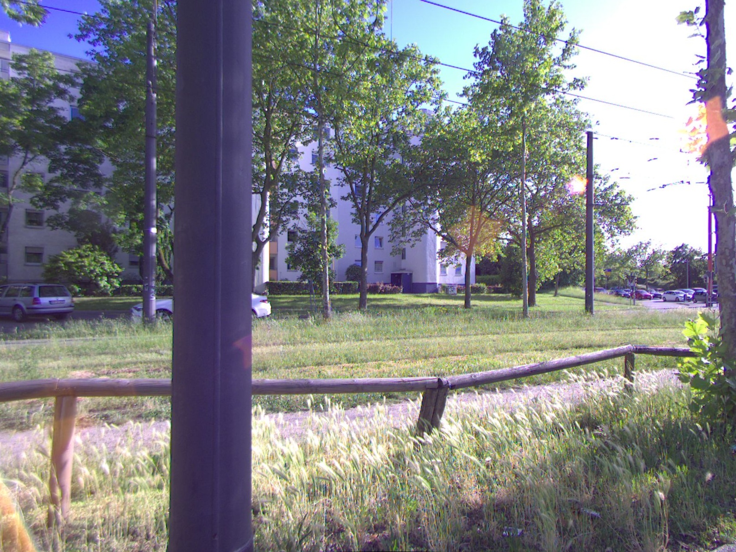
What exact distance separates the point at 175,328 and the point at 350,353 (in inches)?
260

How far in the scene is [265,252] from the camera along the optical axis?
41.7 m

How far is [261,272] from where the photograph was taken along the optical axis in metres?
41.4

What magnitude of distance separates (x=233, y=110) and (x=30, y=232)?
42.6 m

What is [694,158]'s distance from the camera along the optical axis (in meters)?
4.45

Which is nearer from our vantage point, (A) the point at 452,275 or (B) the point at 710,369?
(B) the point at 710,369

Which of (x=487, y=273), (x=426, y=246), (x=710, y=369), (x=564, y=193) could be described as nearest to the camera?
(x=710, y=369)

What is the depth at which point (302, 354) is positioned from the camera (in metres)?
8.30

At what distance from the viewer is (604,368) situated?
293 inches

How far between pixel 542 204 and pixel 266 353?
28503 mm

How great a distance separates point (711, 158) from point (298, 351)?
6.72m

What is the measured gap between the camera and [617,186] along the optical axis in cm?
3112

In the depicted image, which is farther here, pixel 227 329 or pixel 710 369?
pixel 227 329

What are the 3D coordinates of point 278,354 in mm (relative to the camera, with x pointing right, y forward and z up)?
(-1580, 8179, -1354)

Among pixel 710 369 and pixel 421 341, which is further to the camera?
pixel 421 341

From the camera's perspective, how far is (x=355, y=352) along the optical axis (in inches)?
341

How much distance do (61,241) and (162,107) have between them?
139ft

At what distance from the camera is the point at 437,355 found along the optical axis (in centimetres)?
829

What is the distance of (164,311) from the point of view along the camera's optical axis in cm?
182

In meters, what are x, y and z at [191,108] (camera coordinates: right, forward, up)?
(-0.69, 1.82, 0.63)

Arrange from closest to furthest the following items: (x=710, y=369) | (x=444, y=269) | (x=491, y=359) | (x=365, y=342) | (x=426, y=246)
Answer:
1. (x=710, y=369)
2. (x=491, y=359)
3. (x=365, y=342)
4. (x=426, y=246)
5. (x=444, y=269)

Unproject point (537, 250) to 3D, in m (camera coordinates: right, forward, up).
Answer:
(15.49, 40.72, 2.23)

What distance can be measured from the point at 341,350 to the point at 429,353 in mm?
1752
